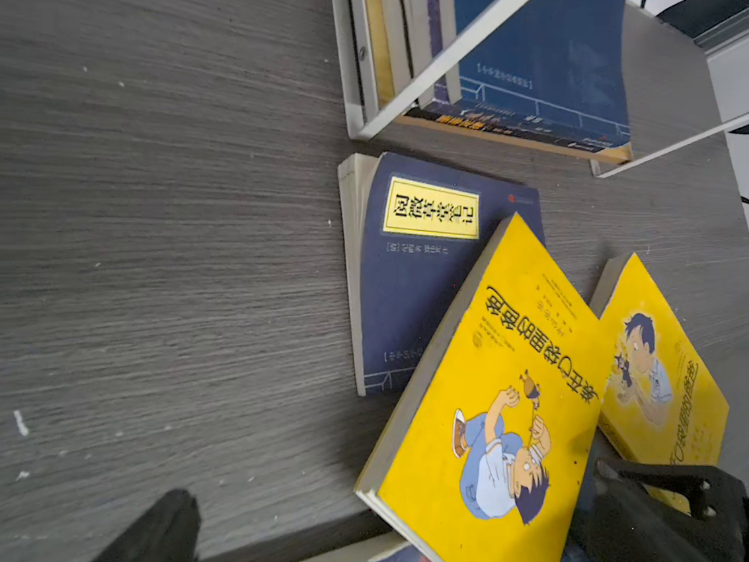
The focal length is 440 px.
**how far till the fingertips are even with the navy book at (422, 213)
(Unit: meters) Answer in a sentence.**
The approach depth from the fingertips to the navy book at (422, 213) is about 0.195 m.

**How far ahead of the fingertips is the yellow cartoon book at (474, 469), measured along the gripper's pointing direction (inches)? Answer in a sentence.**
The gripper's remaining advance to be level with the yellow cartoon book at (474, 469) is 4.4 in.

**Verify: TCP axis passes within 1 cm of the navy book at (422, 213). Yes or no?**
No

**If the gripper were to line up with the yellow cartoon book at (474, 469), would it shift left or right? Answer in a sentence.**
From the hand's current position, the yellow cartoon book at (474, 469) is to the right.

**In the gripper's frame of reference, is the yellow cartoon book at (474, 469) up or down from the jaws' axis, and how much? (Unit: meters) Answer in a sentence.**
The gripper's vertical error to the yellow cartoon book at (474, 469), expressed in its own frame, is 0.121 m down.

